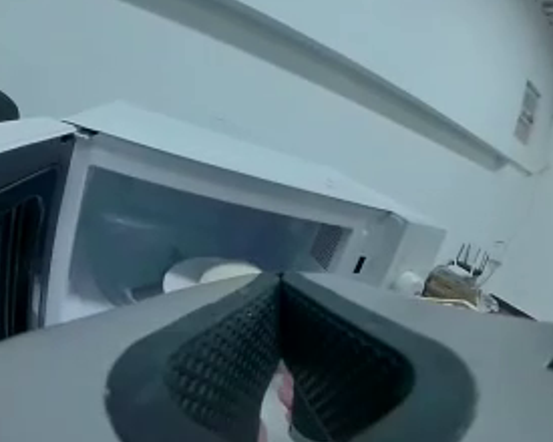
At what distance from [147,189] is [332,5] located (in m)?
1.204

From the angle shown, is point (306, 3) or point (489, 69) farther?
point (489, 69)

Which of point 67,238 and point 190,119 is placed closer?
point 67,238

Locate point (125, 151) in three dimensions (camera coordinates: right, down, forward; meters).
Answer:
(-0.125, -0.052, 0.231)

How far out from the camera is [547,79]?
2.169 meters

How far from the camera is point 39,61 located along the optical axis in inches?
35.58

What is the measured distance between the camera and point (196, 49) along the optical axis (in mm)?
1124

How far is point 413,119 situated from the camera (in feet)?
5.805

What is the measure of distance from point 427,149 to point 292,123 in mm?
1074

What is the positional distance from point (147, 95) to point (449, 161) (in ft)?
6.816

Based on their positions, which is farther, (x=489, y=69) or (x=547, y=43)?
(x=547, y=43)

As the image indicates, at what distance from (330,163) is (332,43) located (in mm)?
662

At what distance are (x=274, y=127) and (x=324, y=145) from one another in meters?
0.318

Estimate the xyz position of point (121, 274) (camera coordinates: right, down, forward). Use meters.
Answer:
(-0.203, 0.078, 0.391)

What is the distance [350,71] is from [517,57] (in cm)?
170.5

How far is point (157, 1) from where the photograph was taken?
0.971 metres

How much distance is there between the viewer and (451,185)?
2.192 metres

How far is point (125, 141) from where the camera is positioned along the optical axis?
22.7 cm

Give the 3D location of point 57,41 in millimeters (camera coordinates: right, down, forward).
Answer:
(-888, -652, 896)

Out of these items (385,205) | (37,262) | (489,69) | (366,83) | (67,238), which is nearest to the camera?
(37,262)

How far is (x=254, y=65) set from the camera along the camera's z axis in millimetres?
1252

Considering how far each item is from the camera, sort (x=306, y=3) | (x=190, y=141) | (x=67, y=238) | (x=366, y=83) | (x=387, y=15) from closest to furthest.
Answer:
1. (x=67, y=238)
2. (x=190, y=141)
3. (x=306, y=3)
4. (x=387, y=15)
5. (x=366, y=83)

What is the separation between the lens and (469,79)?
1.671 m
